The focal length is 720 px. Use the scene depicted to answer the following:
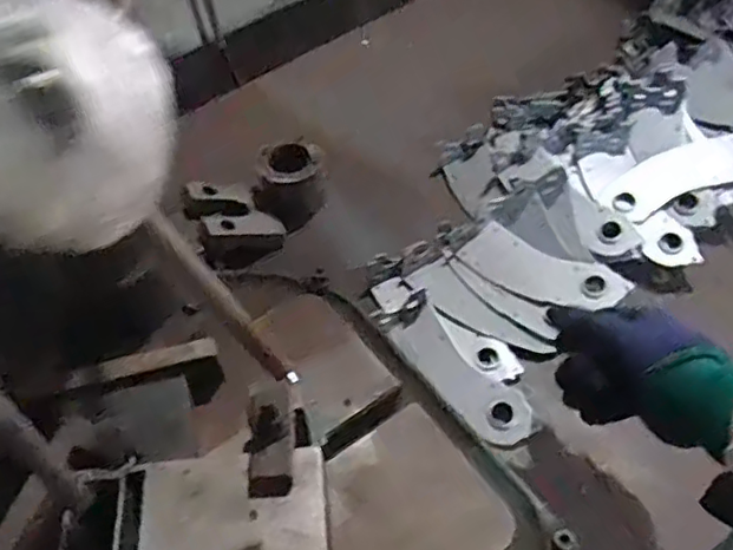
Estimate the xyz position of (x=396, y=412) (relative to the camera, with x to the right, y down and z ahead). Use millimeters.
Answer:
(25, 119, 624)

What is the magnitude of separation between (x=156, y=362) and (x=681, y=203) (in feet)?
1.839

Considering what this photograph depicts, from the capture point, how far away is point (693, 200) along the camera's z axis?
30.48 inches

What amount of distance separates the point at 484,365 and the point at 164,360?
1.005ft

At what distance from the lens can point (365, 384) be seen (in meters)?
0.640

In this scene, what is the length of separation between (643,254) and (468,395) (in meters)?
0.244

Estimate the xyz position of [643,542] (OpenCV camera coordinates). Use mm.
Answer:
(237, 229, 626)

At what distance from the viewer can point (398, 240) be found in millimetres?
844

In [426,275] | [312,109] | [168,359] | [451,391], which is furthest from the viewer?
[312,109]

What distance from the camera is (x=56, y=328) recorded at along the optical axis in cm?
60.4

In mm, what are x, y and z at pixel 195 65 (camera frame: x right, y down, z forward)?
(-333, -407, 1385)

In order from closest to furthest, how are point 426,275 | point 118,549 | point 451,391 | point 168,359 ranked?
1. point 118,549
2. point 168,359
3. point 451,391
4. point 426,275

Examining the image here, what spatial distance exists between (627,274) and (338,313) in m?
0.316

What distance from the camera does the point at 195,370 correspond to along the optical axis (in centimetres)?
62.4

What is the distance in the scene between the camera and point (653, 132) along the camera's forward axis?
83.6 centimetres

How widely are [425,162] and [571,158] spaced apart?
0.550 ft

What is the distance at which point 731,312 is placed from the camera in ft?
2.764

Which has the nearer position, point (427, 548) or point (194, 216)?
point (427, 548)

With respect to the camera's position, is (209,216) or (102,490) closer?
(102,490)

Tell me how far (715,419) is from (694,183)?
1.217ft

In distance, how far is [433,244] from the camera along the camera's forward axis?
802mm

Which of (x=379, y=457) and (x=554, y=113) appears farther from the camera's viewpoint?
(x=554, y=113)

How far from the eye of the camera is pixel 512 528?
0.570 m
